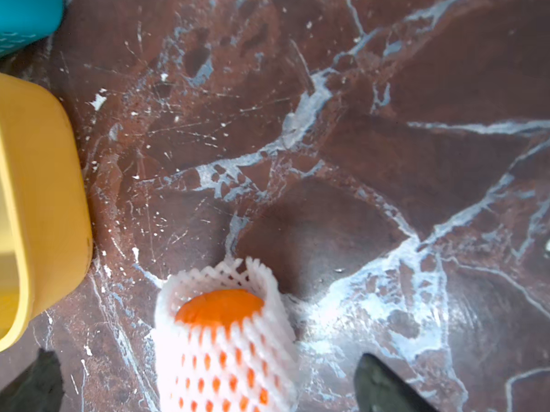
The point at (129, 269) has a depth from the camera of 7.8 in.
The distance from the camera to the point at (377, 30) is 6.0 in.
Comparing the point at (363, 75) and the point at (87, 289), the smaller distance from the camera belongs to the point at (363, 75).
